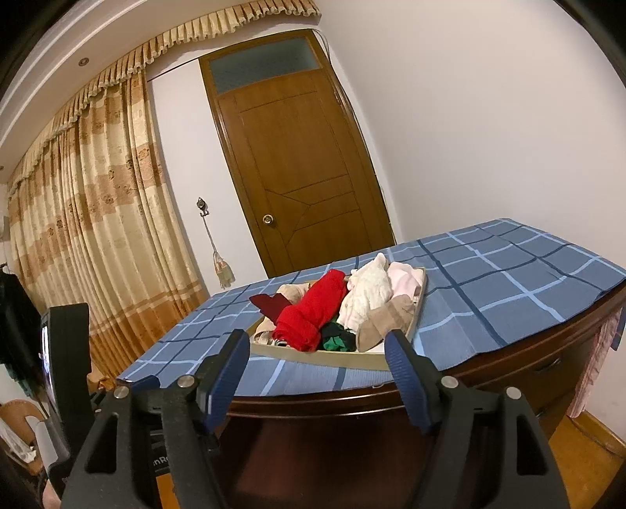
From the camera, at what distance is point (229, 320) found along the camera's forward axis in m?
0.595

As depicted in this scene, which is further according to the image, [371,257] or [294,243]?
[294,243]

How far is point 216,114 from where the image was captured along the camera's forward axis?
49.51 inches

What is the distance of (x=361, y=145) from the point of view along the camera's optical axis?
1.457 m

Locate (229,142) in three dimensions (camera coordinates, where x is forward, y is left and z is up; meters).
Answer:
(1.323, 0.555, 0.817)

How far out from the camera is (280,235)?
1516 mm

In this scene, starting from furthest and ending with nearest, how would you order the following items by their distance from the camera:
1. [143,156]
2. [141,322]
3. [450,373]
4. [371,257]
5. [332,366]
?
[141,322] > [143,156] > [371,257] > [332,366] > [450,373]

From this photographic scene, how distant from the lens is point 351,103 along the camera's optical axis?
1.383 m

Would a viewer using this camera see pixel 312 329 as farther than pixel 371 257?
No

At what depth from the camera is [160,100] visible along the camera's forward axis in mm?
1144

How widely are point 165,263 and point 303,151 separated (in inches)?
44.22

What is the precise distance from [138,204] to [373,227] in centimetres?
159.0

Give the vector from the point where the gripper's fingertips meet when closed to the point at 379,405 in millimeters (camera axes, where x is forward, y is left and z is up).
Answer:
(116, -74, -125)

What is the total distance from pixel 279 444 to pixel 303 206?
1.357 metres

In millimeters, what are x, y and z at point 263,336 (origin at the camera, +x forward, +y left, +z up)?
(419, 95, -122)

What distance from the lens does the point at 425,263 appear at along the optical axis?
20.92 inches

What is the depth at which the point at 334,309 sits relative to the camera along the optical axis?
1.151 feet

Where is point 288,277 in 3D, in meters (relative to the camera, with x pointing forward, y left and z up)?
(0.815, 0.092, -0.027)

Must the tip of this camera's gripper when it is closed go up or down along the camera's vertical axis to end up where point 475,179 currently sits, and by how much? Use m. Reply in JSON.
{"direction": "up", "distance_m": 0.387}

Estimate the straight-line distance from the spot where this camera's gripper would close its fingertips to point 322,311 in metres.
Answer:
0.211

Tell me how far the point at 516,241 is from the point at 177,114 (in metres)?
1.936

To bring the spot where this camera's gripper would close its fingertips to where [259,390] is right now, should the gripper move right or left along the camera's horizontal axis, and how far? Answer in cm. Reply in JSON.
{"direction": "left", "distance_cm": 7.9}

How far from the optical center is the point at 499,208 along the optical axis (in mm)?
661

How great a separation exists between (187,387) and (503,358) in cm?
29.6

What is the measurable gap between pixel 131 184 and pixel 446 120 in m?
1.790

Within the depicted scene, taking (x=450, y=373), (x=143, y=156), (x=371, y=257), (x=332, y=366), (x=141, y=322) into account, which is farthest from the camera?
(x=141, y=322)
